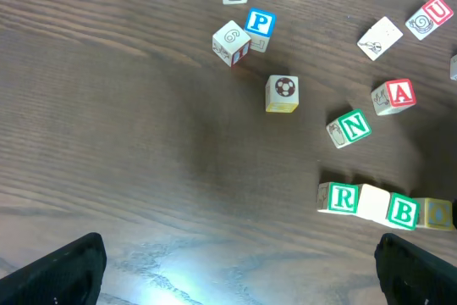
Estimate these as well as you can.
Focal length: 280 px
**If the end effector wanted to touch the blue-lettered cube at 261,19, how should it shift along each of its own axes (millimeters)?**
right by 26, then up by 71, then forward by 259

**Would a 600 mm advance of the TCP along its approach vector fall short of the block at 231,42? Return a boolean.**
False

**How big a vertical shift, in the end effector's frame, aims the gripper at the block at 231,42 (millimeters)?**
up by 49

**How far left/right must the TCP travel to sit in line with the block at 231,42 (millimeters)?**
left by 7

